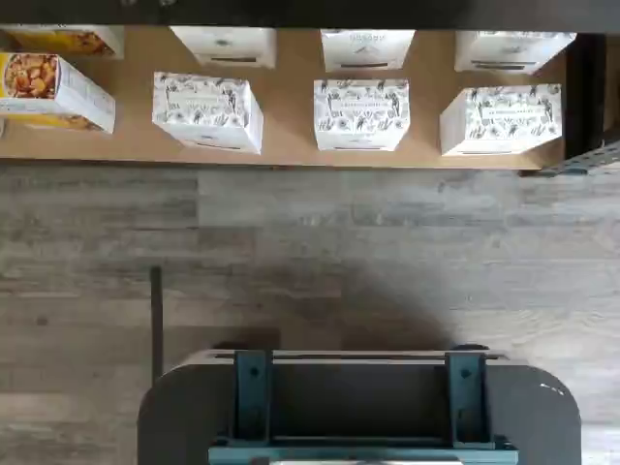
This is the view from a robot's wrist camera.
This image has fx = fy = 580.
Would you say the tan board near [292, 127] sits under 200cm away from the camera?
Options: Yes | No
Yes
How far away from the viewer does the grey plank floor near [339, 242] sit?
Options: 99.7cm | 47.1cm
99.7cm
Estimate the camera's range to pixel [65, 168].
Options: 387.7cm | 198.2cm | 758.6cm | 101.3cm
101.3cm
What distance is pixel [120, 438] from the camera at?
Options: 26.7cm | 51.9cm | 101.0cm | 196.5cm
101.0cm
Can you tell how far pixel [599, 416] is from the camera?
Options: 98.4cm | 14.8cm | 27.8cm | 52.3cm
98.4cm
